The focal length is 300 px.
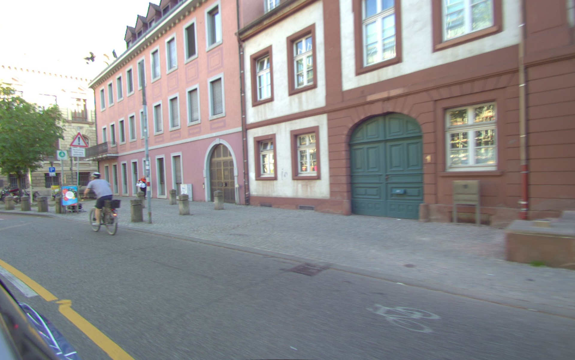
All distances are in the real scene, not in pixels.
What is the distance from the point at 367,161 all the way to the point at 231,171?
783 cm

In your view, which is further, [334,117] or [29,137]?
[29,137]

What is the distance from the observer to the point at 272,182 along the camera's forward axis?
1300 centimetres

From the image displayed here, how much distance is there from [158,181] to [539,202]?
2073cm

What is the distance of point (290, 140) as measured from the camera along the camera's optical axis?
1214 cm

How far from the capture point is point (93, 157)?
95.7 ft

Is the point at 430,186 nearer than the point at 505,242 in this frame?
No

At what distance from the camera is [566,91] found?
6112 millimetres

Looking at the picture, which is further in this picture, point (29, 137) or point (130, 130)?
point (130, 130)

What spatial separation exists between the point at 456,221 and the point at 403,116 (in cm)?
328

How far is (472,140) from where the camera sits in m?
8.17

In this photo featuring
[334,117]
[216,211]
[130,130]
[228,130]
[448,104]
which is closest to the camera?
[448,104]

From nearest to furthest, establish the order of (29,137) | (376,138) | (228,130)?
(376,138) < (228,130) < (29,137)

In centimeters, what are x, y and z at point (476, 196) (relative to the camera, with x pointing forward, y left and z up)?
(727, -472, -42)

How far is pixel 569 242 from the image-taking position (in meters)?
4.31

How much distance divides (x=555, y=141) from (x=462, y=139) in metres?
2.19

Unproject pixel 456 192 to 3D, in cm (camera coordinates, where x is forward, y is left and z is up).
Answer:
(789, -457, -34)

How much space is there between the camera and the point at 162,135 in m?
20.3

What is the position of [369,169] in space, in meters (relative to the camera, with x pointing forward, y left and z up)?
(9.91, -2.87, 0.29)

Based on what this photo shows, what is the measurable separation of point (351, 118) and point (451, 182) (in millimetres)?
3666

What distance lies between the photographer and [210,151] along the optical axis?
16.4 metres

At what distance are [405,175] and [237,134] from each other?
8.49m

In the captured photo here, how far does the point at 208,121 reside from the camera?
16340 mm
